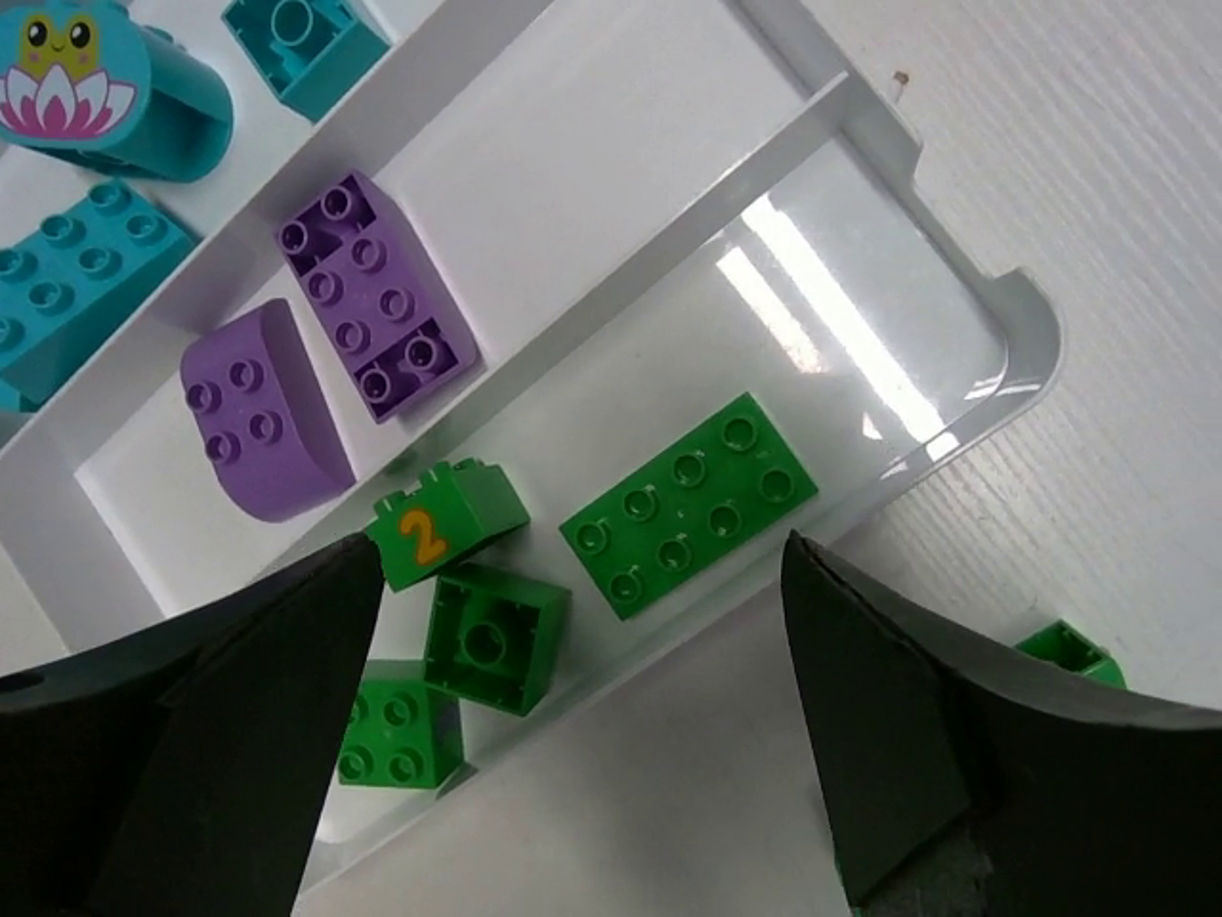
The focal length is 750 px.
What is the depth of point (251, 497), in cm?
22.2
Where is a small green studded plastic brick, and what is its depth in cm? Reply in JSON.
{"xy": [732, 476], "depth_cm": 19.3}
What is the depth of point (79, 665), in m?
0.083
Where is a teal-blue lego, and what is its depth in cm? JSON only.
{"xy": [96, 258], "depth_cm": 21.4}
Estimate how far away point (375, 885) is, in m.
0.242
